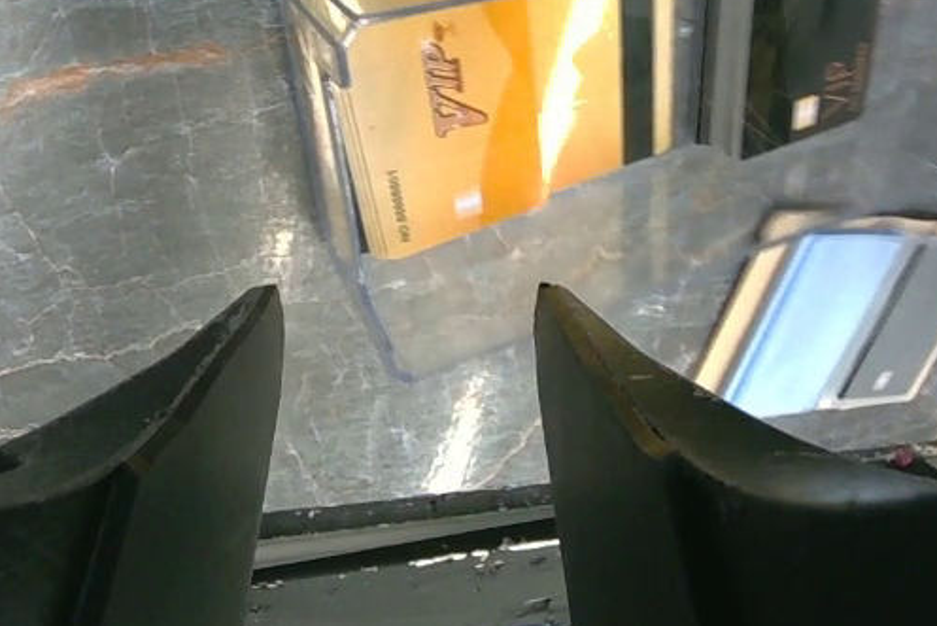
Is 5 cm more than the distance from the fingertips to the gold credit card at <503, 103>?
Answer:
Nope
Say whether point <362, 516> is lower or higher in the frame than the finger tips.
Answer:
Lower
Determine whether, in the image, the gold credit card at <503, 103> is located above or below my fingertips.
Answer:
Above
